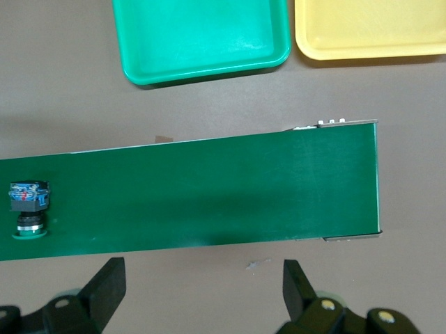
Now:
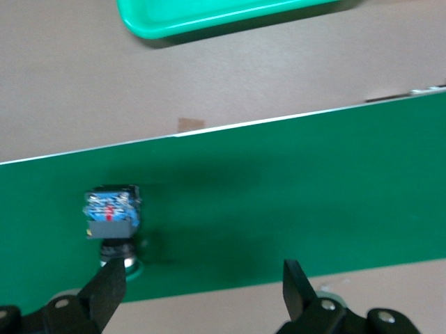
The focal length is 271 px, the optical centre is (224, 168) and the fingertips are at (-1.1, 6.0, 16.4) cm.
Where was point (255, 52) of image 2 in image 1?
[208, 96]
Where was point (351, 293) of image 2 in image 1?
[273, 270]
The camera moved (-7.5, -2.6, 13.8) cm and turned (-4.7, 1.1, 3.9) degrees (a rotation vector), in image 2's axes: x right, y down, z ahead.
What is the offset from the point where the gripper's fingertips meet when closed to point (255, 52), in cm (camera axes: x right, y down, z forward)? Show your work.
In image 1: (208, 96)
Lens distortion: small
Corrected for the turn = (208, 96) rotated by (4.7, -1.1, -3.9) degrees = (197, 73)
Shift in x = 197 - 255 = -58 px
Pixels from centre = 197 - 224 = -27 px
Depth = (focal length * move right - pixels from centre * move ahead) / shift = (271 * (-7.5) - (-27) * 13.8) / (-58) = (-2032.5 - (-372.6)) / (-58) = -1659.9 / (-58) = 28.6 cm
Right of the camera = (x - centre x) * depth / focal length = (255 - 224) * 28.6 / 271 = 3.3 cm
Down from the camera = (y - centre y) * depth / focal length = (52 - 168) * 28.6 / 271 = -12.2 cm
Offset = (right, down, depth) - fingertips = (3.3, -12.2, 28.6) - (-1.1, 6.0, 16.4) = (4.4, -18.2, 12.2) cm
Between the fingers? no
